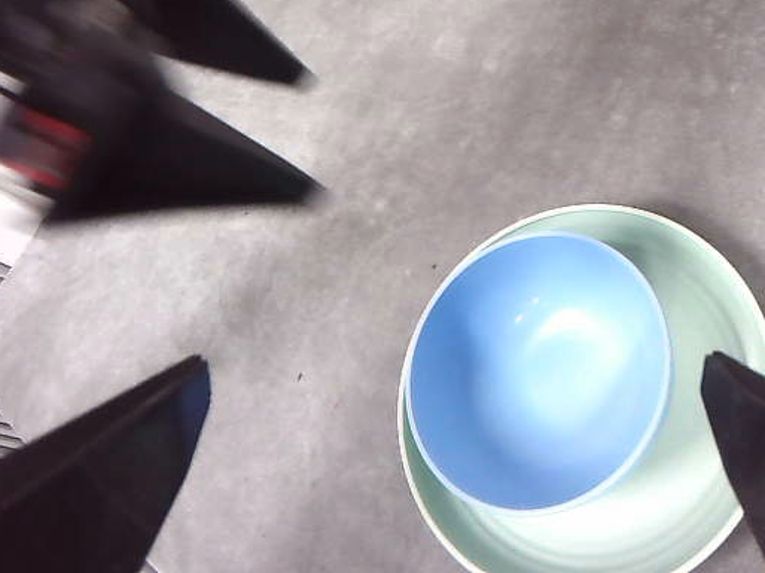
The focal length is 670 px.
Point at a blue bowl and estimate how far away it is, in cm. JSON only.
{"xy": [538, 393], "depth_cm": 36.8}
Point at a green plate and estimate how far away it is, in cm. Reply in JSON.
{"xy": [673, 509], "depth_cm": 31.0}
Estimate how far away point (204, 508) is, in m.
0.449
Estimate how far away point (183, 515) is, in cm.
45.5
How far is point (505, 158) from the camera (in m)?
0.460
